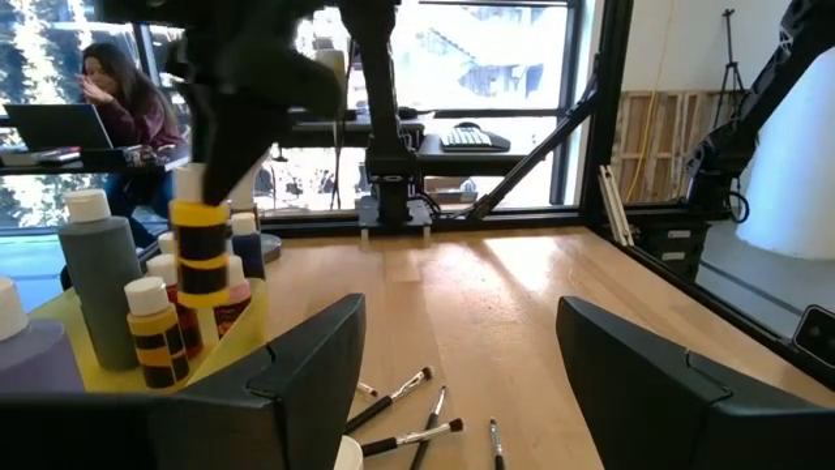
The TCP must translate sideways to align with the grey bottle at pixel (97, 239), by twenty-eight centimetres to the left.
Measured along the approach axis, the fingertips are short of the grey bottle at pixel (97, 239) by twenty-three centimetres.
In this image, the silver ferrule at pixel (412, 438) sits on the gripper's left.
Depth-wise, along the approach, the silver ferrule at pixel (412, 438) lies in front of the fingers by fourteen centimetres.
